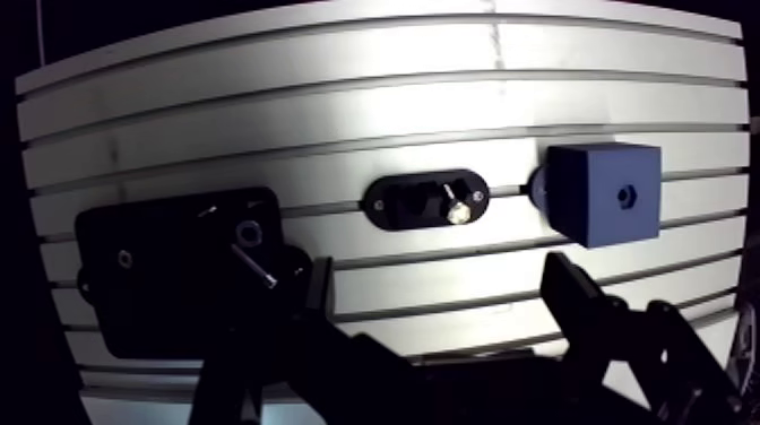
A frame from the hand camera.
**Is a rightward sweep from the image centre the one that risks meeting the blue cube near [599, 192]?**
yes

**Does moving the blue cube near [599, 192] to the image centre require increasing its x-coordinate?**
no

